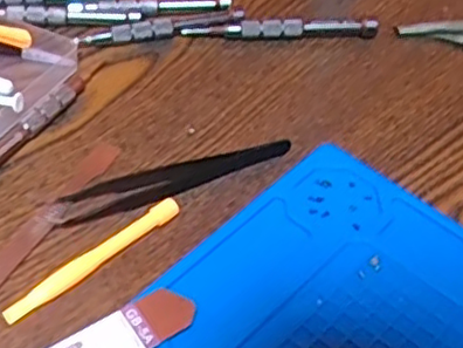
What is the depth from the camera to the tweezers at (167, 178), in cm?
33.1
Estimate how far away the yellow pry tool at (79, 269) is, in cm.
30.0
